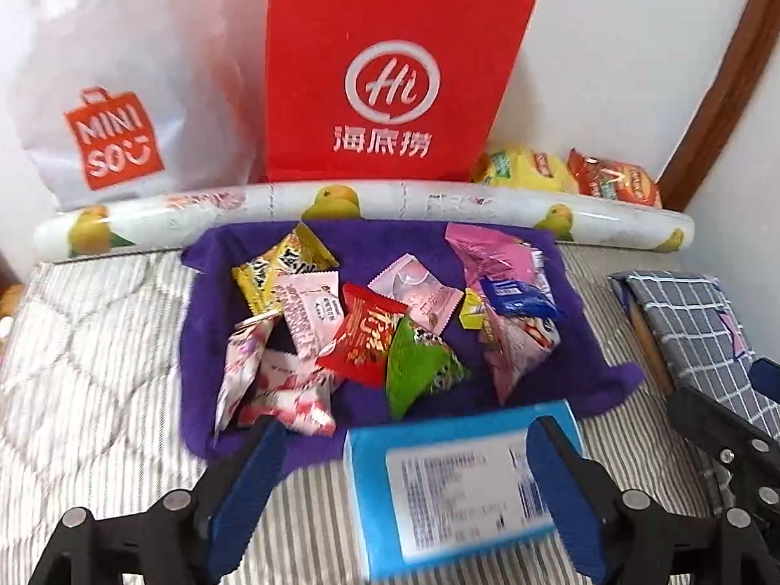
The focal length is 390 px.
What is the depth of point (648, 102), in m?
0.47
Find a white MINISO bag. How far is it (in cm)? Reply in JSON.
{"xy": [125, 87], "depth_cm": 20.9}
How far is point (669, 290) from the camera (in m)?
0.41
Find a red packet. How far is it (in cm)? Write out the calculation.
Pixel: (357, 352)
Edges: (347, 378), (378, 294)
Apparent size = sqrt((378 - 347)**2 + (378 - 294)**2) = 90 px
Real size ~ 6.9 cm
Distance = focal length * real size / apparent size = 390 * 6.9 / 90 = 29.9 cm
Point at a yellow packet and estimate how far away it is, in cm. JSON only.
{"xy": [302, 251], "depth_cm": 29.5}
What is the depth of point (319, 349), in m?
0.29
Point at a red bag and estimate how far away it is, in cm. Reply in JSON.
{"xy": [389, 59], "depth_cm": 28.0}
